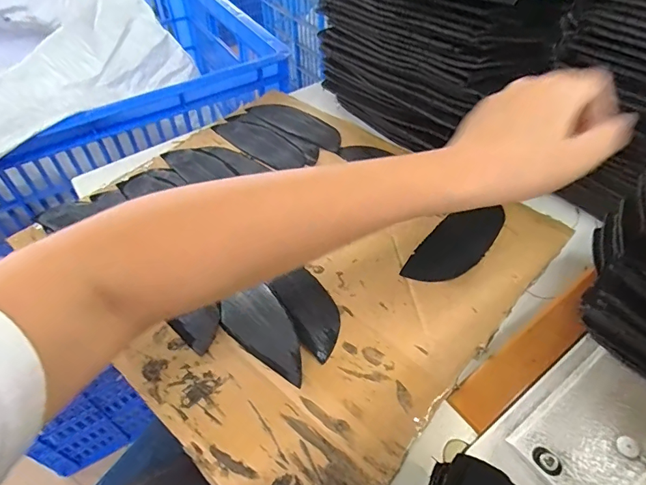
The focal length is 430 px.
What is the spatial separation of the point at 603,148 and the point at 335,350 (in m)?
0.218

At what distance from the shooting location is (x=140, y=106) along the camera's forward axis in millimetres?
539

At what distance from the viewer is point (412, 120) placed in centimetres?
45.5

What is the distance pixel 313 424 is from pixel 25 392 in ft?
0.575

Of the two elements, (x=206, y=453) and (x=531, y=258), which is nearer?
(x=206, y=453)

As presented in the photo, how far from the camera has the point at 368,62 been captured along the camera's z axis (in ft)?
1.534

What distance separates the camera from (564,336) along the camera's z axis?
321mm

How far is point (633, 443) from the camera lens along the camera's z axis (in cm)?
26.2

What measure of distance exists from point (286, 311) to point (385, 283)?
94 millimetres

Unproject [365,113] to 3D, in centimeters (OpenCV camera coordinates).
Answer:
(5.0, -15.1, 51.0)

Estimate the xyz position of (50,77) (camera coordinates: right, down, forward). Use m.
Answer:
(-0.331, -0.199, 0.527)

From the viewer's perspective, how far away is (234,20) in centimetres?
72.7

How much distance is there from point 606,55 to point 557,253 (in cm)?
16.3

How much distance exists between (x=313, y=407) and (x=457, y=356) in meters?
0.113

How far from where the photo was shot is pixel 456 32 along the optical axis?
0.375m

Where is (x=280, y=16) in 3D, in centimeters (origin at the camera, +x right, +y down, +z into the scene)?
(-11.4, -61.3, 118.0)

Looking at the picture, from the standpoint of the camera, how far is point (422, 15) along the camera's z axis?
0.388 m

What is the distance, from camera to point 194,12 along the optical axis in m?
0.889

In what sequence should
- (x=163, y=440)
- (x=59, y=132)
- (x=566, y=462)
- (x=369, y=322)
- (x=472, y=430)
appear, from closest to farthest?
(x=566, y=462), (x=472, y=430), (x=369, y=322), (x=163, y=440), (x=59, y=132)

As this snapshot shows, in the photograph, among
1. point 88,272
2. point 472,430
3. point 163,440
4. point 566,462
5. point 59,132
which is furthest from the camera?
point 59,132

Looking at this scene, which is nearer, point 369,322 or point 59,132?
point 369,322

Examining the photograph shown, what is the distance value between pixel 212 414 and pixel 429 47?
36.0cm

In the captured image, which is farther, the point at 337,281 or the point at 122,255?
the point at 337,281
